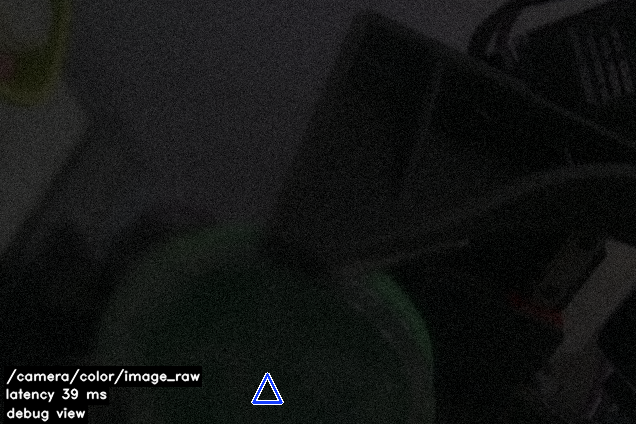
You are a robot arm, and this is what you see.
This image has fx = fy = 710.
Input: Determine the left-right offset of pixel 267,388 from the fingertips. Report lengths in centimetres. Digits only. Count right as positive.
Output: -1.1
